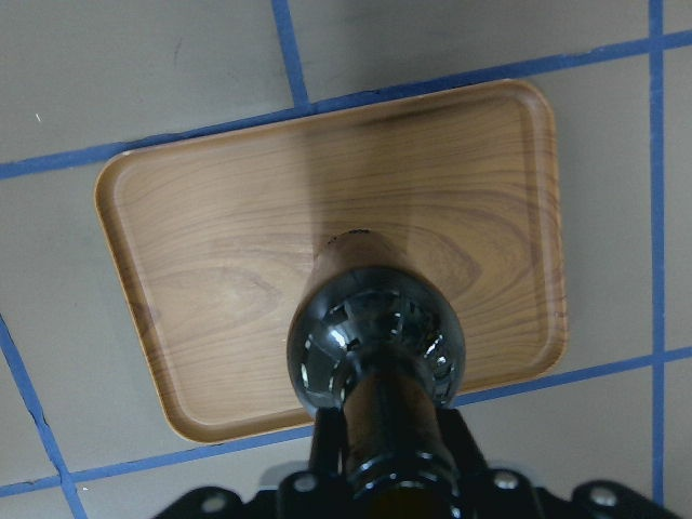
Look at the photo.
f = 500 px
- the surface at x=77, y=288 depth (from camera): 35.4 cm
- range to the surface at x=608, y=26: 33.2 cm
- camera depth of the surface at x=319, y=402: 18.9 cm
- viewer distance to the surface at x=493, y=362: 39.4 cm
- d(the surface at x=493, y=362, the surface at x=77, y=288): 31.4 cm
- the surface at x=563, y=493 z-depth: 43.8 cm
